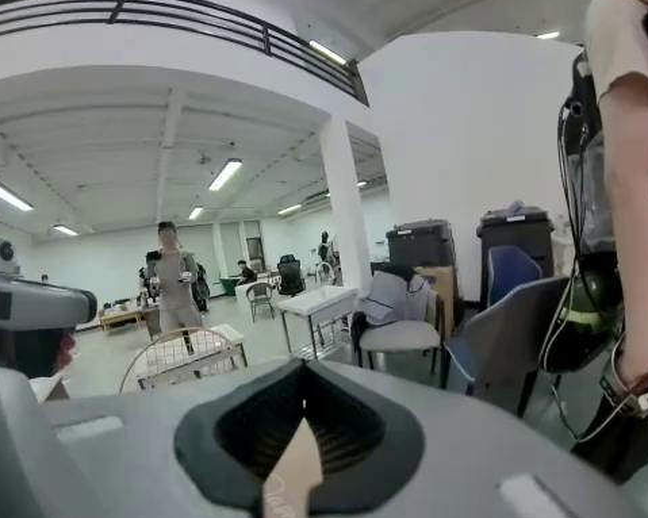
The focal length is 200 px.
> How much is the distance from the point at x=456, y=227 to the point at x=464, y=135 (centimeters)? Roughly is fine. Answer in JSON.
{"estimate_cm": 105}
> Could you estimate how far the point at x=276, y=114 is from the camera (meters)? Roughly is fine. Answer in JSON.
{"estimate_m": 2.07}
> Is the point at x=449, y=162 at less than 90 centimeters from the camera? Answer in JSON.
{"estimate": false}
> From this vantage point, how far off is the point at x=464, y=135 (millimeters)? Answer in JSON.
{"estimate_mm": 1860}
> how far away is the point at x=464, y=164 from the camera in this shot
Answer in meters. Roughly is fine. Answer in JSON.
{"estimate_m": 1.95}
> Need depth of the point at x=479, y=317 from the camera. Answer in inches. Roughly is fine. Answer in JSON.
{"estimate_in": 22}
